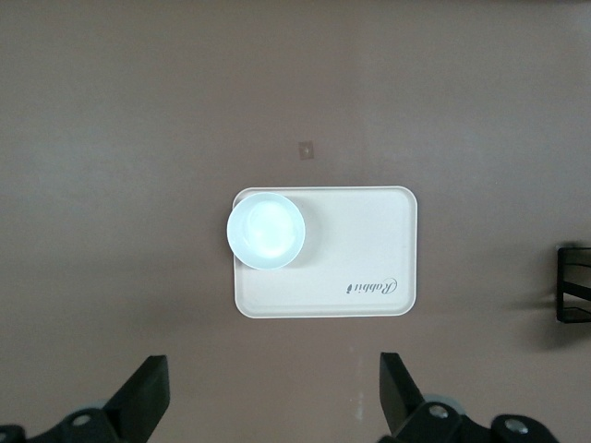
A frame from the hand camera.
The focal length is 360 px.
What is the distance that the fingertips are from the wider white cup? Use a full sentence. The gap from the gripper tips to the wider white cup is around 42.3 cm.
